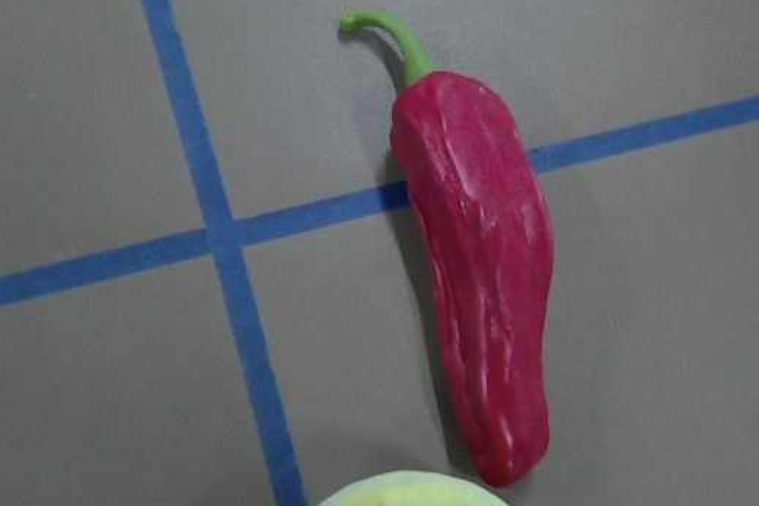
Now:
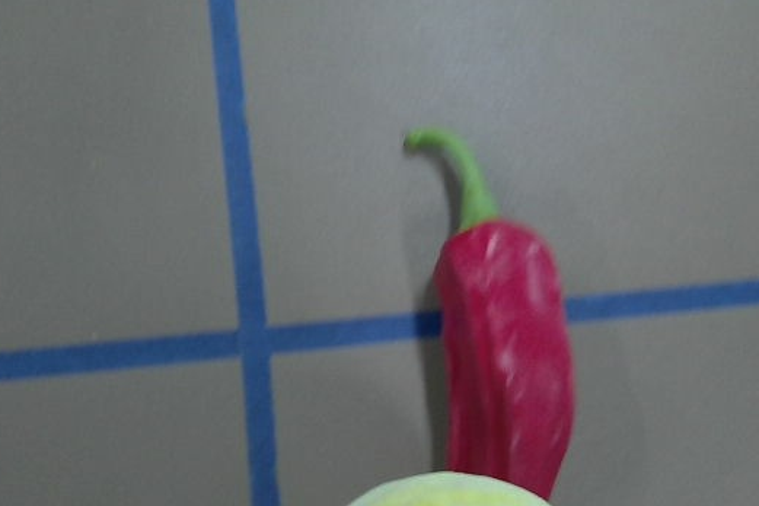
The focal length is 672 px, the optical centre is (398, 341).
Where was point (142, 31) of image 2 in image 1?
out of view
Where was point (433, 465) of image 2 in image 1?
[423, 331]
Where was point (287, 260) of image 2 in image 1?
[243, 155]
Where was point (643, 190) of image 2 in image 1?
[581, 40]
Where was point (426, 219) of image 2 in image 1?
[373, 97]
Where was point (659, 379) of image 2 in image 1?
[630, 216]
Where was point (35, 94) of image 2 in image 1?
out of view
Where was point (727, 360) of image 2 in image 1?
[693, 188]
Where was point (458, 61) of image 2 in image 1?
out of view
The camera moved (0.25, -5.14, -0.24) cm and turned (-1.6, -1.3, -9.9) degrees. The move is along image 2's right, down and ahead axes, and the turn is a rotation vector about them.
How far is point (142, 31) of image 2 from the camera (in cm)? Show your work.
Same point in image 1: out of view, so can't triangulate
Depth ≈ 24.5 cm
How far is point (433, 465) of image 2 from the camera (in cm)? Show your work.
Same point in image 1: (423, 331)
Lens distortion: small
Corrected for the turn = (423, 331) rotated by (1.6, 1.3, 9.9) degrees = (441, 318)
Disparity in y = 318 - 465 = -147 px
Pixels from centre = 318 - 341 = -23 px
Depth = (focal length * move down - pixels from centre * move ahead) / disparity = (672 * (-5.14) - (-23) * (-0.24)) / (-147) = (-3454.08 - 5.52) / (-147) = -3459.6 / (-147) = 23.5 cm
